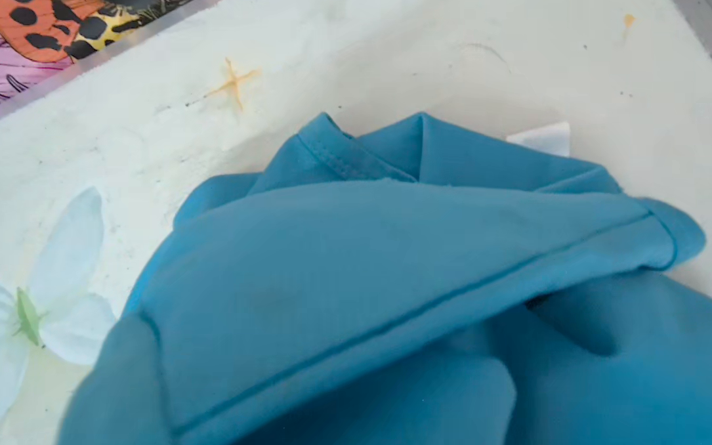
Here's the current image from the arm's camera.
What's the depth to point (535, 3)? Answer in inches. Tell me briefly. The z-distance from the camera to point (535, 3) is 7.6 inches.
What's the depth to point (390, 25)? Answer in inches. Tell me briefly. The z-distance from the camera to point (390, 25) is 8.4 inches.
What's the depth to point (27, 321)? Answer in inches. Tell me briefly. The z-distance from the camera to point (27, 321) is 9.4 inches.
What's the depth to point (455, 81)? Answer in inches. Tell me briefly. The z-distance from the camera to point (455, 81) is 7.8 inches.
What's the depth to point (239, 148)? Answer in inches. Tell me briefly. The z-distance from the camera to point (239, 148) is 8.9 inches.
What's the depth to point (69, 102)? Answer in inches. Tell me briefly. The z-distance from the camera to point (69, 102) is 10.4 inches.
